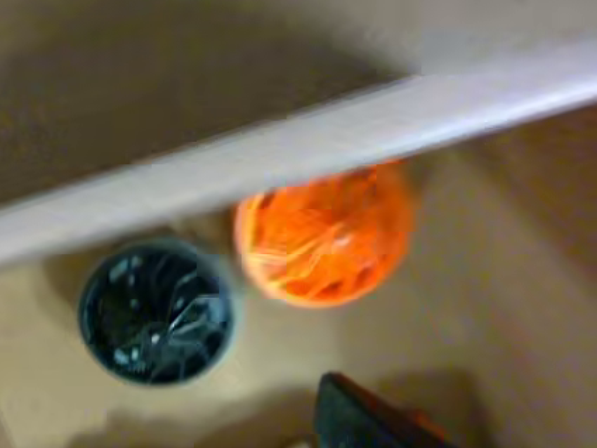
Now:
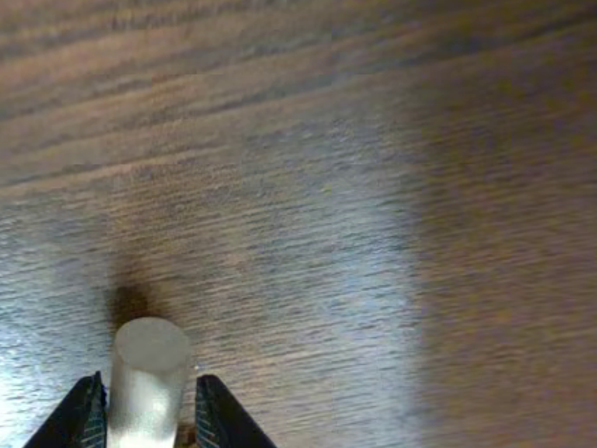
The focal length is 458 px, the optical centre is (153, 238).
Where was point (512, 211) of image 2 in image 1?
out of view
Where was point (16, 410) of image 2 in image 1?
out of view
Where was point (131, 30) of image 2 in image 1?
out of view
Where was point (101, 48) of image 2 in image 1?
out of view
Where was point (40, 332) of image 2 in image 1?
out of view
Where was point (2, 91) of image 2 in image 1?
out of view
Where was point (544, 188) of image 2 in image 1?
out of view
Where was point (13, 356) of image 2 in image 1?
out of view
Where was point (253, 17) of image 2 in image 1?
out of view
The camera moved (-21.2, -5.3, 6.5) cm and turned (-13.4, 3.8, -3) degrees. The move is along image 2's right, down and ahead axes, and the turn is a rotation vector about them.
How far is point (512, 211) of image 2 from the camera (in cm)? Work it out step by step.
Match in image 1: out of view, so can't triangulate
Depth: about 8.8 cm
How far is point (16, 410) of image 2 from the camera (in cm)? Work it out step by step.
Match in image 1: out of view, so can't triangulate
Depth: about 11.3 cm
